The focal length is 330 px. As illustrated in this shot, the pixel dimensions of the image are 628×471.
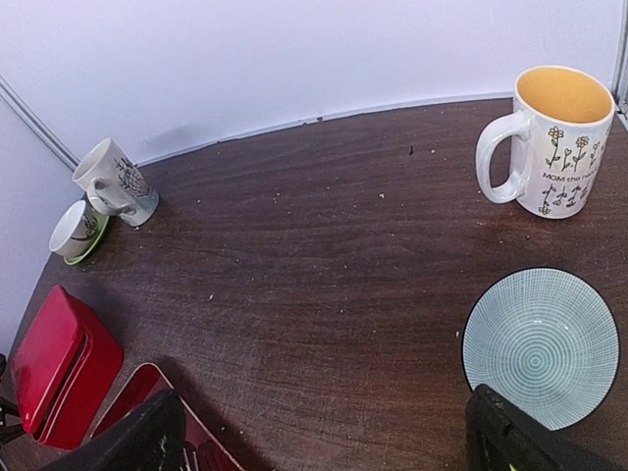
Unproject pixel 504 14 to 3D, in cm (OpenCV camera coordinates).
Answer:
(23.4, -27.6, 31.0)

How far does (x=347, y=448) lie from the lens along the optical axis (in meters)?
0.226

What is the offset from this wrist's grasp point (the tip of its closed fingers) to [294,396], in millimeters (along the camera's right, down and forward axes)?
(-23, 89, 175)

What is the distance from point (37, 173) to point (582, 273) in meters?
1.066

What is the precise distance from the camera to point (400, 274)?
30.0 cm

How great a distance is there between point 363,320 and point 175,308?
0.235 metres

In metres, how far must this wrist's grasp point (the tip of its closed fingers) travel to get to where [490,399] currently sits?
0.050

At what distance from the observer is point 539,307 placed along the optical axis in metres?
0.205

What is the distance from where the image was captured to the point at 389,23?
36.6cm

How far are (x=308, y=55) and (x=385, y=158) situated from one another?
7.59 inches

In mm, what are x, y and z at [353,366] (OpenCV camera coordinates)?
(29, 113, 266)

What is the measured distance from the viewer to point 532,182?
0.807 feet

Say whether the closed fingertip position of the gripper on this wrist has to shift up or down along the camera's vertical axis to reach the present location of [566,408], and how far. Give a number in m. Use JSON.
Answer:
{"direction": "down", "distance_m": 0.054}

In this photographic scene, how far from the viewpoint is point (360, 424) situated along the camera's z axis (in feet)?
0.770

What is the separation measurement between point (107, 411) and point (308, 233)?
32.5 centimetres

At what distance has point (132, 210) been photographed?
1.591 ft

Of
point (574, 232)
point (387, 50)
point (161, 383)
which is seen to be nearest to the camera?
point (574, 232)

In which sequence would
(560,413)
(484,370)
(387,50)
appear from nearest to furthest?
(560,413) < (484,370) < (387,50)

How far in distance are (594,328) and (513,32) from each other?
366 mm

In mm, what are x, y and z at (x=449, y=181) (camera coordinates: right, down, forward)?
(142, -56, 339)

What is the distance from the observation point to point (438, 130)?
0.388 metres

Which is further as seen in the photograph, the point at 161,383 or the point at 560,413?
the point at 161,383

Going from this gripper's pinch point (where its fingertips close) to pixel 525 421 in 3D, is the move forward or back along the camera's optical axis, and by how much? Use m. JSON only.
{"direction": "back", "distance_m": 0.028}

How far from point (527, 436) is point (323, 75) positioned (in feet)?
1.595

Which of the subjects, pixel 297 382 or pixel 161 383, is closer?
pixel 297 382

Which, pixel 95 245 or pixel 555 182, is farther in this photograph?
pixel 95 245

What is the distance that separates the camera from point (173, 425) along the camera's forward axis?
8.5cm
